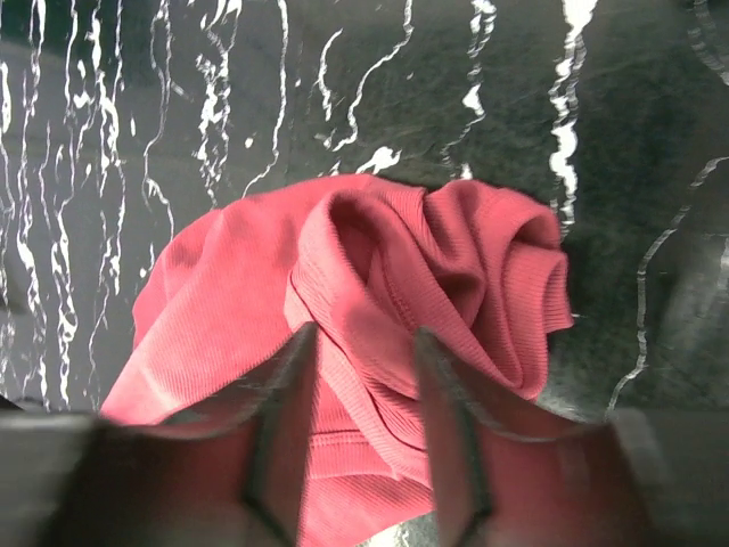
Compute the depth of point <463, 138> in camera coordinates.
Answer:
I'd estimate 7.3 inches.
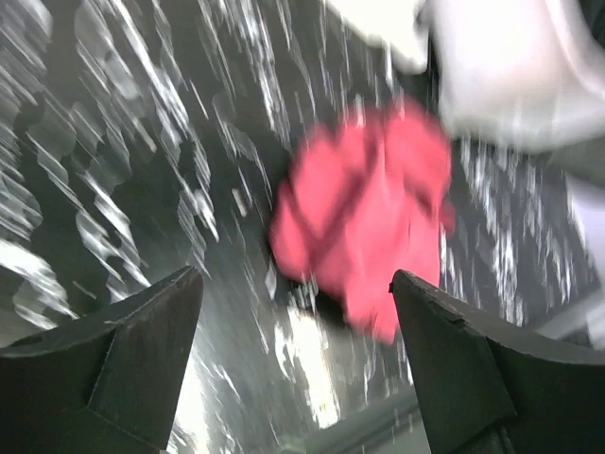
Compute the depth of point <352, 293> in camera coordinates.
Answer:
I'd estimate 11.3 inches.
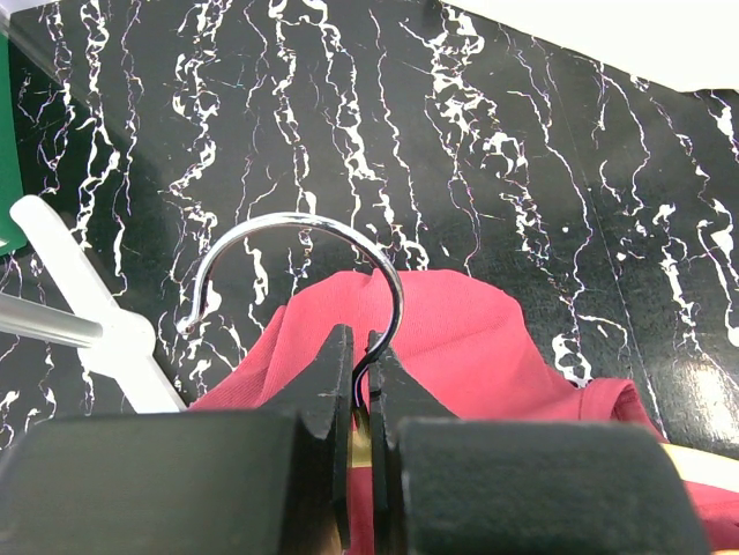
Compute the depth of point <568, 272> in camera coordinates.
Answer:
I'd estimate 14.6 inches.
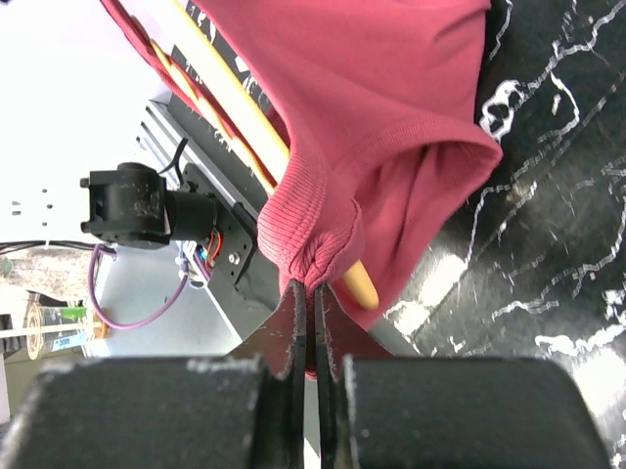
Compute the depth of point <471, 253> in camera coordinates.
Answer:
I'd estimate 11.0 inches.
